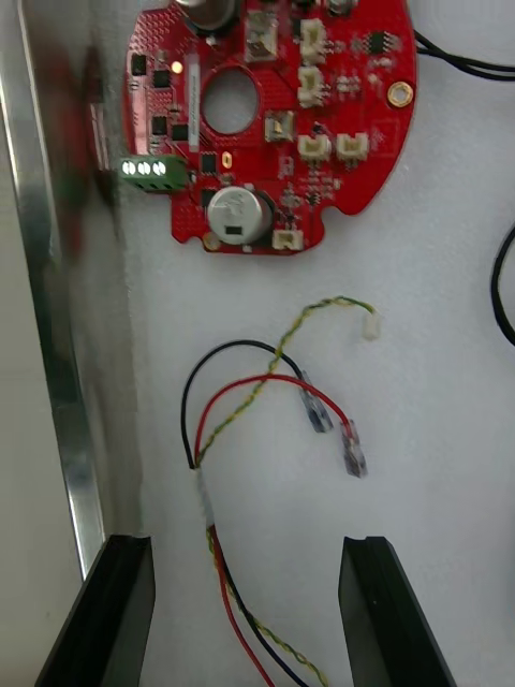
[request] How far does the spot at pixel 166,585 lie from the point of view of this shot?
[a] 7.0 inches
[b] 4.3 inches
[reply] [a]
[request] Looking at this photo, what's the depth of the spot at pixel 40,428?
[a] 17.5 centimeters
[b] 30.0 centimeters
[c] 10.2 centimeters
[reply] [a]
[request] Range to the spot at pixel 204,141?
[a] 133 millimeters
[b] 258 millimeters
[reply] [a]
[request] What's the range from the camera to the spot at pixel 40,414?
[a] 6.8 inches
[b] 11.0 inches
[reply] [a]
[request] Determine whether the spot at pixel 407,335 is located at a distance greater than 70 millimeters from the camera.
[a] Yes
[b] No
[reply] [a]
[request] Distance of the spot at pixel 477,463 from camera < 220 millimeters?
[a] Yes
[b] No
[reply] [a]
